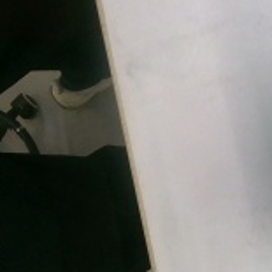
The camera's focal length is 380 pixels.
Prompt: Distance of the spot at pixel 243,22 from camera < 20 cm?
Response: No.

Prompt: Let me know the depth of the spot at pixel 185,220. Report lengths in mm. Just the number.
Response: 256

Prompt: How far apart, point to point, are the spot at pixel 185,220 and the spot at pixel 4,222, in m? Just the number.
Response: 0.188

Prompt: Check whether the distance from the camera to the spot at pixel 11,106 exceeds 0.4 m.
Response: Yes.

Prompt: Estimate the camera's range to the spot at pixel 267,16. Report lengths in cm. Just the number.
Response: 26.0

